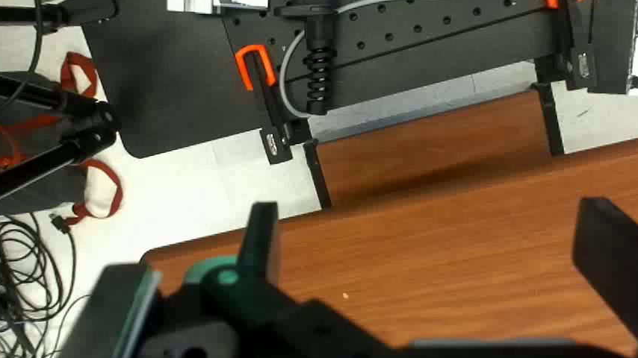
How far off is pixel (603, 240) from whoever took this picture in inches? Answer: 5.5 inches
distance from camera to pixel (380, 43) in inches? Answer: 20.0 inches
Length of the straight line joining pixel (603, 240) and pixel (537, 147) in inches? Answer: 38.7 inches
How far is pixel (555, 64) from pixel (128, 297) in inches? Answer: 19.4 inches
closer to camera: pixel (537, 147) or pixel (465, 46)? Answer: Pixel (465, 46)
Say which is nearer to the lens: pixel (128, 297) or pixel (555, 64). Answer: Pixel (128, 297)
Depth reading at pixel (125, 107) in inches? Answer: 23.1 inches
